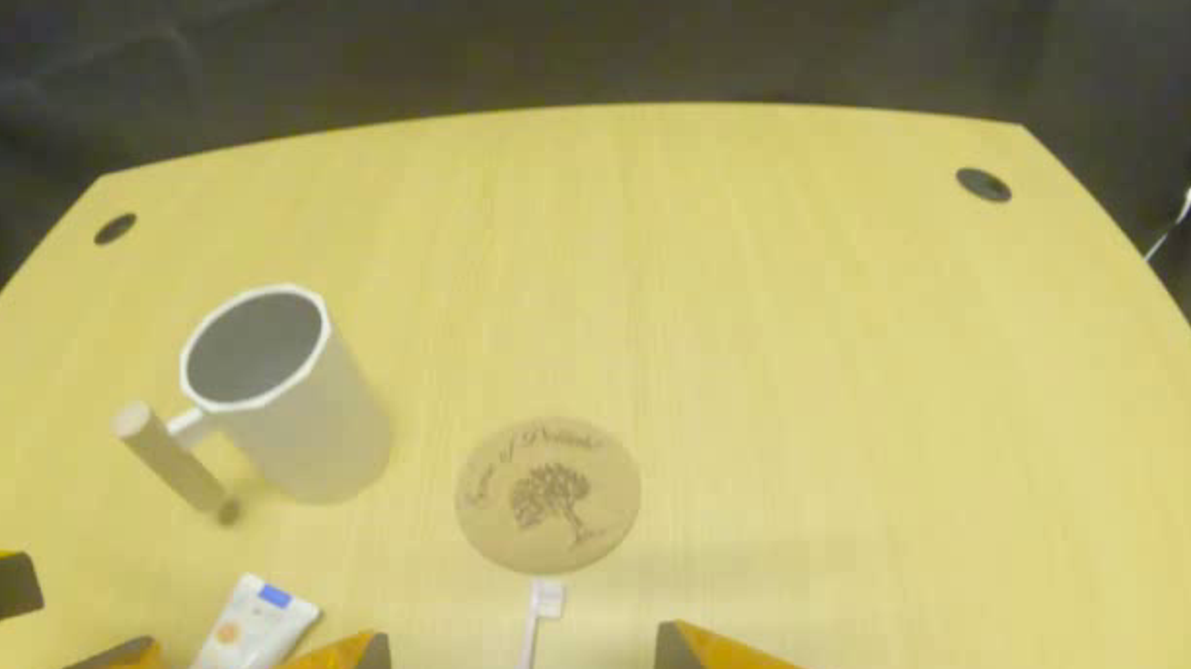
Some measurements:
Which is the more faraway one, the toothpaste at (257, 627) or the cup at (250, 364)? the cup
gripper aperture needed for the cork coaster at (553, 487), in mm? 85 mm
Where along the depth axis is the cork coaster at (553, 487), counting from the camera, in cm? 28.4 cm
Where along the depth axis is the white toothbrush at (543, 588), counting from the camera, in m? 0.253 m
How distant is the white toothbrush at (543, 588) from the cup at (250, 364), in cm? 18.1 cm
